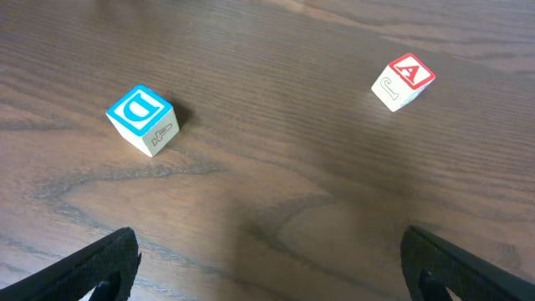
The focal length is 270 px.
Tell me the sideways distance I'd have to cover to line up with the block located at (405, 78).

right: 10.8 centimeters

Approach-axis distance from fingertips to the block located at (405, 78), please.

14.1 centimeters

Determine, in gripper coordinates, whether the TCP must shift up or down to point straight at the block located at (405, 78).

up

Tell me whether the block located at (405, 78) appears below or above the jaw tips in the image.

above

